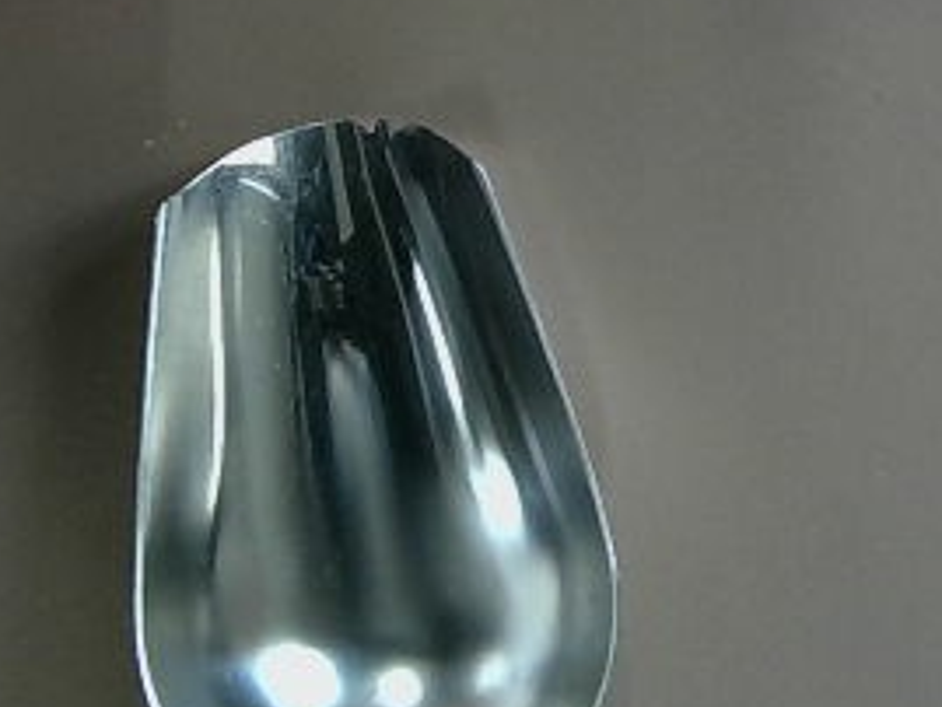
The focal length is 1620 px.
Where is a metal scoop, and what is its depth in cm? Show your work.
Pixel: (369, 561)
Edges: (138, 565), (611, 565)
Span in pixels = 611 - 138 = 473 px
Physical span ≈ 9.8 cm
Distance from the camera = focal length * physical span / span in pixels = 1620 * 9.8 / 473 = 33.6 cm
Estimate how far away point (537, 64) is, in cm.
36.0
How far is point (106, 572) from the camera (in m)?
0.370
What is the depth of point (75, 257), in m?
0.365
